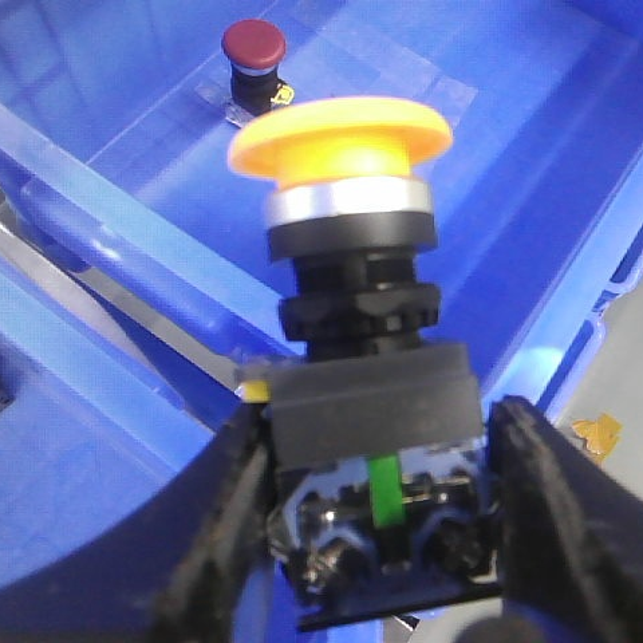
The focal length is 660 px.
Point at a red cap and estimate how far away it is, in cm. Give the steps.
Location: (253, 43)
Edge pixels: (223, 44), (284, 44)
Span in the image = 284 - 223 = 61 px
Real span ~ 4.0 cm
Distance from the camera = focal length * real span / span in the image = 660 * 4.0 / 61 = 43.3 cm
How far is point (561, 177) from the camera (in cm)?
46.9
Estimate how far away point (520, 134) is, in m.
0.48
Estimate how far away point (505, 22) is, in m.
0.53
